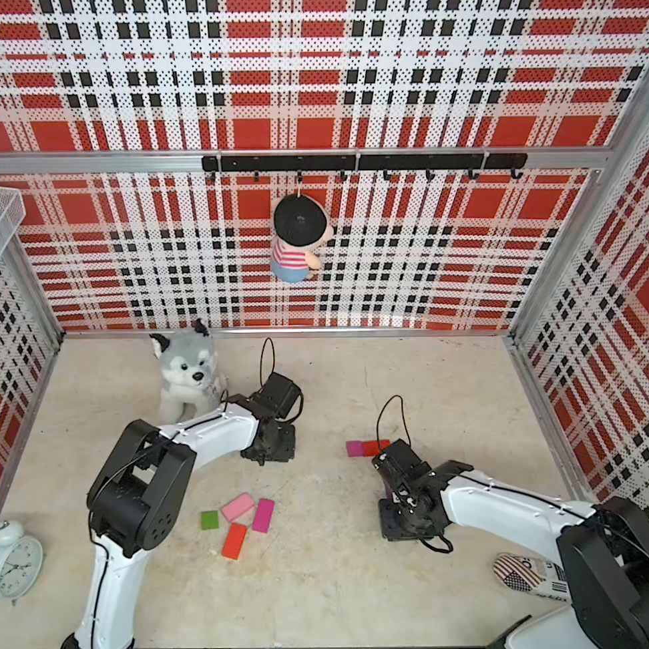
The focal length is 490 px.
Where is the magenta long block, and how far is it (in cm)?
(264, 514), 93.4 cm
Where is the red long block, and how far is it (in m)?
(236, 535), 0.901 m
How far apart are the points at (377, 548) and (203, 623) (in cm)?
33.1
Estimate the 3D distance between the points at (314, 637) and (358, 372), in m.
0.583
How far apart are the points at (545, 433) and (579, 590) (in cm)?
69.2
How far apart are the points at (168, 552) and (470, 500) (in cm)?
54.6
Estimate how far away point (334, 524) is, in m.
0.924
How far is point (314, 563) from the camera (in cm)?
87.7
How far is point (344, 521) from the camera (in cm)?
92.7
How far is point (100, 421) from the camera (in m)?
1.082
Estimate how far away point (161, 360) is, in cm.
94.4
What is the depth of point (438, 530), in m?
0.809
